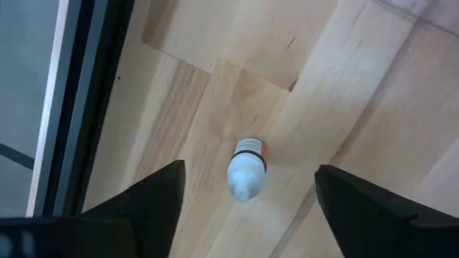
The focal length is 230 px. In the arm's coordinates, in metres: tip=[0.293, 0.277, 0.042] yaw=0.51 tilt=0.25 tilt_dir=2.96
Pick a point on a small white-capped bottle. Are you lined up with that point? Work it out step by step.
Small white-capped bottle: pixel (247, 167)
Going straight down, the gripper lands at: (252, 171)
Offset right in the image ≈ -0.001 m
Offset up in the image ≈ 0.004 m
Image right, in the arm's axes = (cos(yaw), sin(yaw)) = (cos(0.51), sin(0.51)) = (0.873, 0.488)
Image up, in the arm's axes = (-sin(yaw), cos(yaw)) = (-0.488, 0.873)
Move = offset right × image right + offset up × image up = -0.001 × (0.873, 0.488) + 0.004 × (-0.488, 0.873) = (-0.003, 0.003) m
Goal = tip + move = (0.293, 0.277) + (-0.003, 0.003) = (0.290, 0.280) m
Distance to move = √((-0.003)² + 0.003²) = 0.004 m
Lined up (within 0.02 m)? 0.004 < 0.02, so yes
